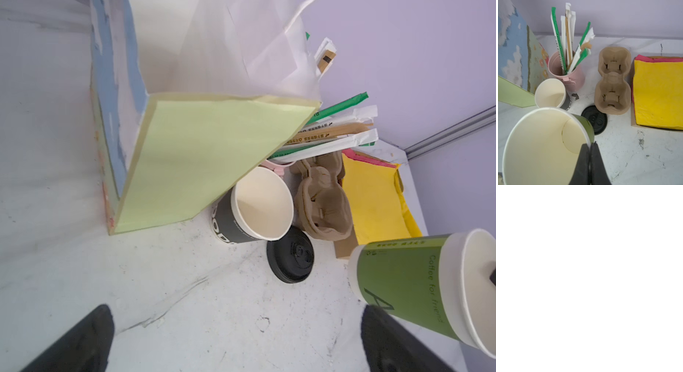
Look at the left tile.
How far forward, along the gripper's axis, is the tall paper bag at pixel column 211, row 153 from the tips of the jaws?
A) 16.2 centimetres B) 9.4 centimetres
B)
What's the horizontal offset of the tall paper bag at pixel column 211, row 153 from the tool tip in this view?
1.8 centimetres to the left
